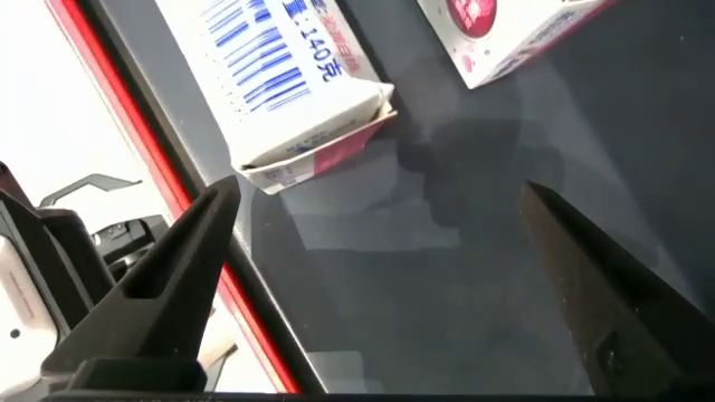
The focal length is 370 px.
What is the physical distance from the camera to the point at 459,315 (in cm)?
16.4

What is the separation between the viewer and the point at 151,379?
60 millimetres

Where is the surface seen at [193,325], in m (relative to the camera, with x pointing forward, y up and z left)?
(0.087, -0.030, 0.038)

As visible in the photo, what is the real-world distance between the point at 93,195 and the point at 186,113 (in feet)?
2.90

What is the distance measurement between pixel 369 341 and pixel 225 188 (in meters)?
0.09

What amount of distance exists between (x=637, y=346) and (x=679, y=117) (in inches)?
6.02

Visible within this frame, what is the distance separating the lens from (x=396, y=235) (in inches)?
6.39

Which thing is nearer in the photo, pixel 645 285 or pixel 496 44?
pixel 645 285

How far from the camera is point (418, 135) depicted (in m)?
0.17

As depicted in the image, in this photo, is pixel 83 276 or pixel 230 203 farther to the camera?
pixel 83 276

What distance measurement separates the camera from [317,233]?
0.518 feet

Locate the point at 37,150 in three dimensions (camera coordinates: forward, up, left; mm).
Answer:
(889, 121, 775)

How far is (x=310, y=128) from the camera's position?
9.1 cm

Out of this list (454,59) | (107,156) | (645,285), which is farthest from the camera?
(107,156)

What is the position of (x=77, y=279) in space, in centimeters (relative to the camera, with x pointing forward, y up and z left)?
(35.3, -7.8, 26.9)

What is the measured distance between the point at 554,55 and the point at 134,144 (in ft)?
0.62

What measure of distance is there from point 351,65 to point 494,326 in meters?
0.13

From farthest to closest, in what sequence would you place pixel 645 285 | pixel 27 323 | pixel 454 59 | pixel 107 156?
1. pixel 107 156
2. pixel 27 323
3. pixel 454 59
4. pixel 645 285

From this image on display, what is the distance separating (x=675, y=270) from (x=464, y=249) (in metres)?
0.10

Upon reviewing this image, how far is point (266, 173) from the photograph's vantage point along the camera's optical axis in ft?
0.33

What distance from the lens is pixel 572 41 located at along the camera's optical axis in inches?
6.59

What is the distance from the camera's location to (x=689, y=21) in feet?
0.57

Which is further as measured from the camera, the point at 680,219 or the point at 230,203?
the point at 680,219
